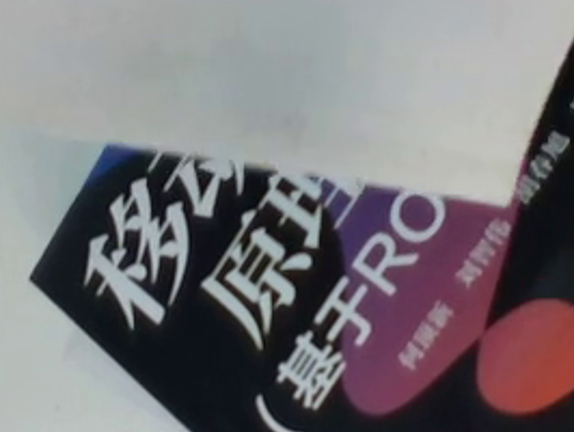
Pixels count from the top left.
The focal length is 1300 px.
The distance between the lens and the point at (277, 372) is 28.3 cm.
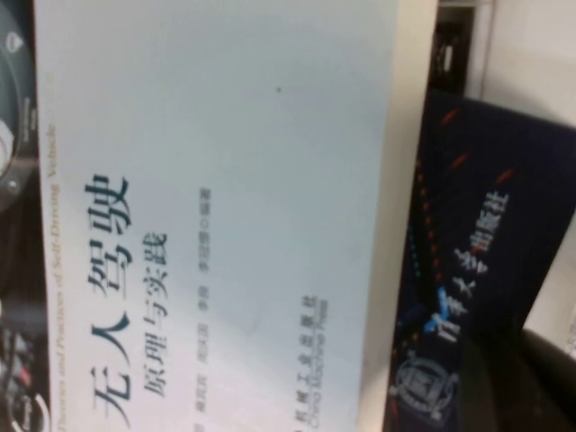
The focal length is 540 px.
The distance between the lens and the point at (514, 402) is 8.6 cm.
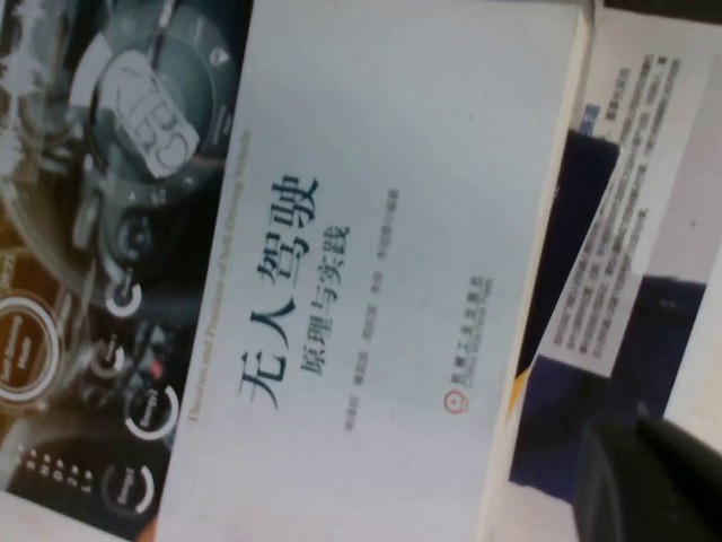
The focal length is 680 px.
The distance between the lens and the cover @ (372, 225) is 21.0 cm.
